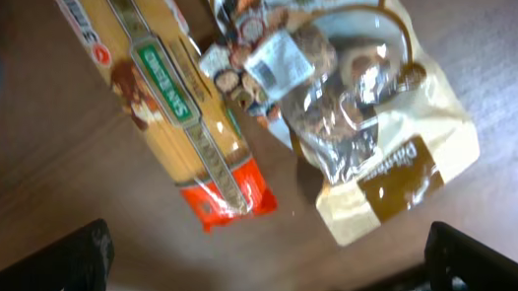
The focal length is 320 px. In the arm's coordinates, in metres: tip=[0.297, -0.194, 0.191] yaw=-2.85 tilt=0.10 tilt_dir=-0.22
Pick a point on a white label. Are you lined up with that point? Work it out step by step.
White label: pixel (278, 65)
Spot straight below the gripper: (289, 83)
Gap right in the image: about -0.008 m
Gap up in the image: about 0.014 m
Image right, in the arm's axes = (cos(yaw), sin(yaw)) = (cos(-2.85), sin(-2.85)) = (-0.958, -0.287)
Image up, in the arm's axes = (-sin(yaw), cos(yaw)) = (0.287, -0.958)
Move = gap right * image right + gap up * image up = -0.008 * (-0.958, -0.287) + 0.014 * (0.287, -0.958) = (0.012, -0.011) m
New position = tip + move = (0.297, -0.194) + (0.012, -0.011) = (0.309, -0.205) m
Distance to move = sqrt(0.012^2 + (-0.011)^2) = 0.016 m
Lined up (within 0.02 m)? 0.016 < 0.02, so yes
